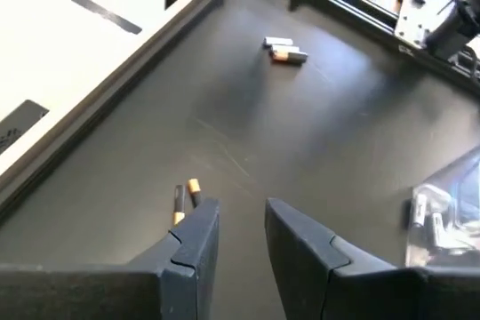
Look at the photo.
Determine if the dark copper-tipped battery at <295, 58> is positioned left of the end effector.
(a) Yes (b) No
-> b
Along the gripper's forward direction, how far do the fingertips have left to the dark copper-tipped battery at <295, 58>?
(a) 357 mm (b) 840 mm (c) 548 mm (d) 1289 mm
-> a
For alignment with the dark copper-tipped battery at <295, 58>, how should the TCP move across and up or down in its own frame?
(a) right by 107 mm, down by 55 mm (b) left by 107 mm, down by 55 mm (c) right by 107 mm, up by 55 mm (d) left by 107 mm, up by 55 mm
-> c
